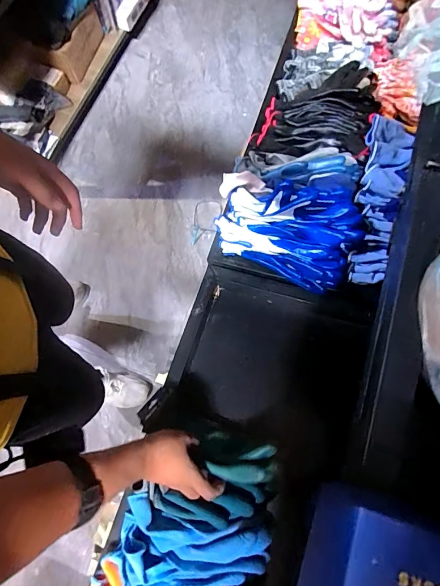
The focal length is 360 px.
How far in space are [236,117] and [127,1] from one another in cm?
69.0

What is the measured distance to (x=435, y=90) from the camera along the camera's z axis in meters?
0.330

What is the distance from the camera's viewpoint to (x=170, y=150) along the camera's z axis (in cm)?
159.9

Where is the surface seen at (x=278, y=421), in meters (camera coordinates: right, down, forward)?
(0.101, 0.223, 0.627)

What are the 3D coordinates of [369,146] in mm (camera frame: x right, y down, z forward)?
(285, -279, 691)

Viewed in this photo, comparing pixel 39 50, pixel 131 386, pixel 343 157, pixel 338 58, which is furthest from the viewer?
pixel 39 50

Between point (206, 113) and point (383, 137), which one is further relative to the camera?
point (206, 113)

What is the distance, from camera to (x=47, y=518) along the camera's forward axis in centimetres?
34.1

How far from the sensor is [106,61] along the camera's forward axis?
64.73 inches

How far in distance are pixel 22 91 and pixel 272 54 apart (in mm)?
1145

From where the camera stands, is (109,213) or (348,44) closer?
(348,44)

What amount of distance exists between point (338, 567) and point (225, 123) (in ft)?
5.755

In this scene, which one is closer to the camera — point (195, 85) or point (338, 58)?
point (338, 58)

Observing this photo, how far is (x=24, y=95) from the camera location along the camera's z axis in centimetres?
147.1

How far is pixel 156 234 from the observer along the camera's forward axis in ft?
4.880

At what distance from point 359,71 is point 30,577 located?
162.5cm

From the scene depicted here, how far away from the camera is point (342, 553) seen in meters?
0.182

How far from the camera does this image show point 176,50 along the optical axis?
1774 millimetres

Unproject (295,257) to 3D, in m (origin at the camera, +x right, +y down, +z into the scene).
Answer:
(0.132, -0.062, 0.633)

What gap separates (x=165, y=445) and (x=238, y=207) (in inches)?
17.08

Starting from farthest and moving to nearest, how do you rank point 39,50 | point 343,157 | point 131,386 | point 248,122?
point 248,122, point 39,50, point 131,386, point 343,157

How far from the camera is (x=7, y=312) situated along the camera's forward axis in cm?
45.3

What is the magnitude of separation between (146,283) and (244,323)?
2.612 ft
